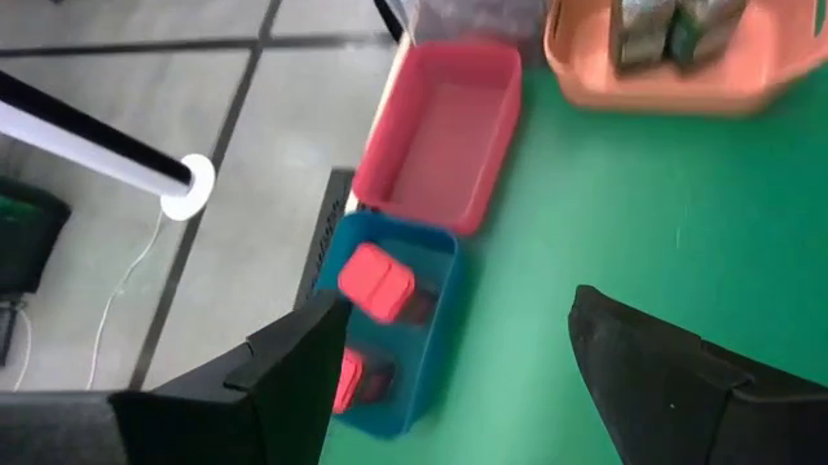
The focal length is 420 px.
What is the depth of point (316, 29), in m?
1.96
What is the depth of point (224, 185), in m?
1.89
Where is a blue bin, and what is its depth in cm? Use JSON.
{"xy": [423, 246], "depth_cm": 44.7}
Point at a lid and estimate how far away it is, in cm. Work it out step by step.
Position in the image: (355, 366)
Endpoints: (343, 411), (355, 351)
Size in pixels = √((355 − 343)² + (411 − 351)²) = 61 px
True size ≈ 4.9 cm
Distance = focal length × true size / size in pixels = 420 × 4.9 / 61 = 33.7 cm
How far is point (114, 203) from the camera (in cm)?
214.2
